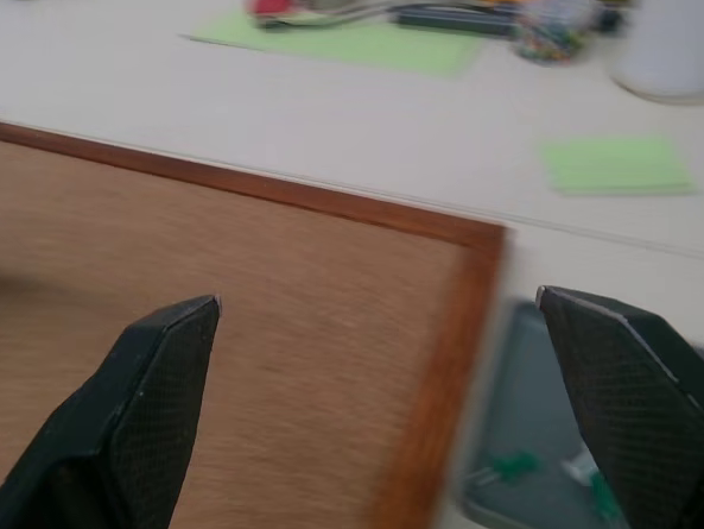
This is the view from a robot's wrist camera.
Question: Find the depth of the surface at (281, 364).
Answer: 18.9 centimetres

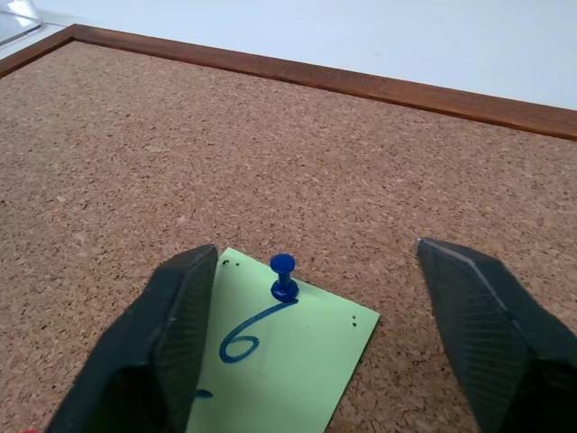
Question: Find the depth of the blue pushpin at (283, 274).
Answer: 9.5 centimetres

